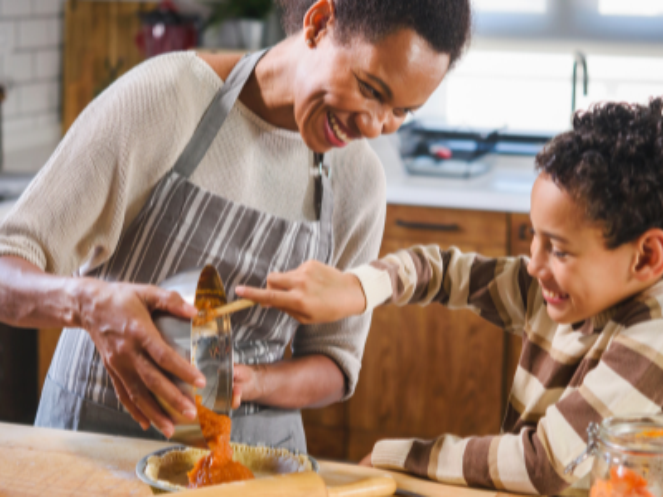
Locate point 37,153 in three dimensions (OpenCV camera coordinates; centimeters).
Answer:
(-97, -31, 333)

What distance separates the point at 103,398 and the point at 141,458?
0.21 meters

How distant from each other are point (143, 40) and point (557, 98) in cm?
145

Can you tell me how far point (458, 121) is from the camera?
3.50m

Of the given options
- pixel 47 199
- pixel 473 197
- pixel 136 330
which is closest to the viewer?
pixel 136 330

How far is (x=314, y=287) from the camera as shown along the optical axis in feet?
3.86

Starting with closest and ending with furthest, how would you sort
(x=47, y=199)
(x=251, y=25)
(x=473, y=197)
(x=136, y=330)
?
(x=136, y=330)
(x=47, y=199)
(x=473, y=197)
(x=251, y=25)

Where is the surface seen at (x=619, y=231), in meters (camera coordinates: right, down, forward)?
(0.32, -0.02, 1.12)

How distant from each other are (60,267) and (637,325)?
0.67m

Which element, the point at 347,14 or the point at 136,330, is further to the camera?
the point at 347,14

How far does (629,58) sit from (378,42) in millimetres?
2398

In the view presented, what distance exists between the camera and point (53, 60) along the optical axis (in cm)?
356

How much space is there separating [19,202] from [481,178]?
214 cm

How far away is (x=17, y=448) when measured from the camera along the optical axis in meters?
1.16

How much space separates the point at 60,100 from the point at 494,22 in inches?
61.0

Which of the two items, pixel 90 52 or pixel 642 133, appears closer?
pixel 642 133

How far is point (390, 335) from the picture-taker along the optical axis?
3049mm

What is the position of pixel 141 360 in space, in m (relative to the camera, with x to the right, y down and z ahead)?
(-0.18, 0.11, 0.97)

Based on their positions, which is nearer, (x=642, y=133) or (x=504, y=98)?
(x=642, y=133)

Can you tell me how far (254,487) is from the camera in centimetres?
97

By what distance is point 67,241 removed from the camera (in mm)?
1214

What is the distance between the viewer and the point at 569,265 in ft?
3.70

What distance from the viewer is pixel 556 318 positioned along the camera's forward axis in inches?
46.3
